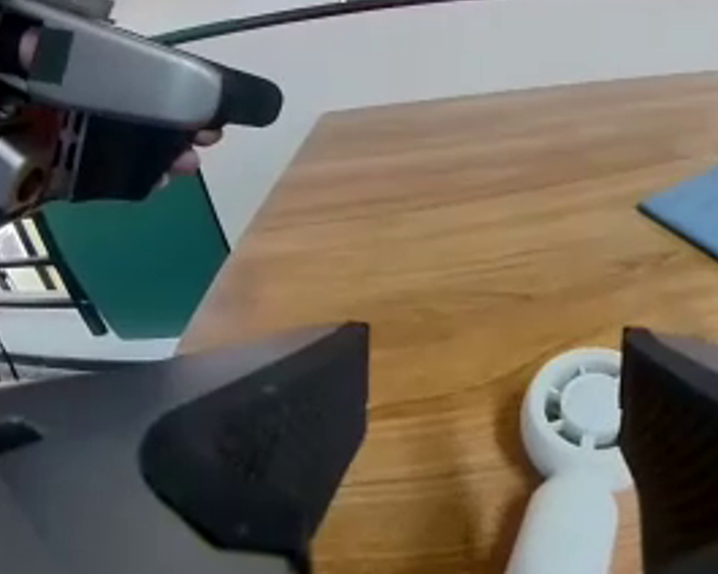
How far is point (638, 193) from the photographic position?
0.37 m

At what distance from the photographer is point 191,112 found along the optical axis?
137 millimetres

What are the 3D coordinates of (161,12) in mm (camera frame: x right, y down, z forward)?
(-3345, -3796, 5459)

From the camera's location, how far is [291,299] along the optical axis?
1.273 ft

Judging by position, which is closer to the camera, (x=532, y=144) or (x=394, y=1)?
(x=532, y=144)

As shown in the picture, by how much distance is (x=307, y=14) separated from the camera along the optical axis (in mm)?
751

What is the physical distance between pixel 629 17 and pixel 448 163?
63.3cm

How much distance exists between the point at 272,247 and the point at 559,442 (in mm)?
353

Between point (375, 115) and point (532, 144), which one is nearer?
point (532, 144)

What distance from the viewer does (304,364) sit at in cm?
8.4

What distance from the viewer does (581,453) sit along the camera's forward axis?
17.6 cm

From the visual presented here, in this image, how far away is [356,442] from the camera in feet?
0.34

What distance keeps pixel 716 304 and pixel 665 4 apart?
853mm

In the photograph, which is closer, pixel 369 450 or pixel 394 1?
pixel 369 450

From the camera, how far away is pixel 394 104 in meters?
0.85

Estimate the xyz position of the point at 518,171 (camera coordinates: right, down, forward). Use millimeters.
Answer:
(198, -138, 478)

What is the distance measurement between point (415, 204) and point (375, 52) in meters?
0.50
